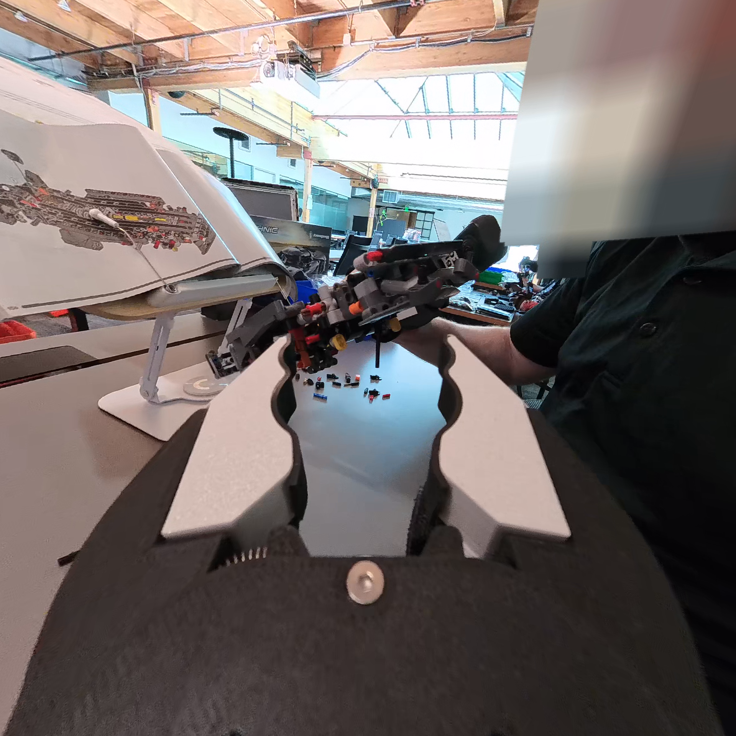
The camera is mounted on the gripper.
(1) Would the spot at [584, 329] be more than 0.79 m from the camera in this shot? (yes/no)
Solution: no
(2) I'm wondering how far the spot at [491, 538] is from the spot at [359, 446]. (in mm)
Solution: about 357 mm
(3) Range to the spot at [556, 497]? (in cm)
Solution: about 6.6 cm
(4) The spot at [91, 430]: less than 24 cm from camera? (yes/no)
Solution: no
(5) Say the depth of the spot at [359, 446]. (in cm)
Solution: about 41.1 cm
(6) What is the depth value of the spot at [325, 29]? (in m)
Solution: about 3.989 m
